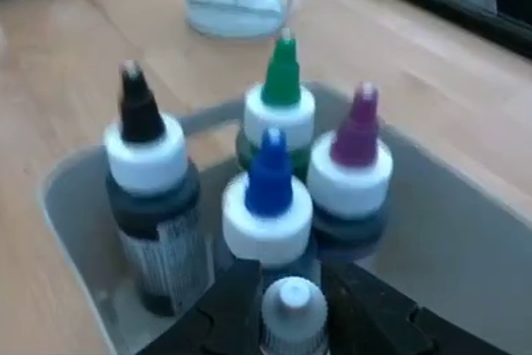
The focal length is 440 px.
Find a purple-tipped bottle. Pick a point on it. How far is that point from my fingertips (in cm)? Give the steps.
Where the fingertips would meet: pixel (290, 270), depth ≈ 10.9 cm
Purple-tipped bottle: pixel (348, 175), depth ≈ 13.6 cm
Forward = object depth - fingertip depth = 13.6 - 10.9 = 2.7 cm
Right of the fingertips ≈ 2.1 cm
Down from the fingertips ≈ -2.5 cm
Straight-line distance = √(forward² + right² + down²) = √(2.7² + 2.1² + (-2.5)²) = 4.2 cm
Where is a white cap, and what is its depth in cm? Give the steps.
Position in the image: (147, 164)
Edges: (109, 163), (185, 149)
Size in the image = √((185 - 109)² + (163 - 149)²) = 77 px
Physical size ≈ 2.6 cm
Distance = focal length × physical size / size in the image = 440 × 2.6 / 77 = 14.9 cm
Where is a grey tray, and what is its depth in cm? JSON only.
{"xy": [467, 259], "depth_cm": 17.2}
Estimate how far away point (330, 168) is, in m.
0.138
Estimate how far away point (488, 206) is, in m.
0.155
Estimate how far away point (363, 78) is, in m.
0.364
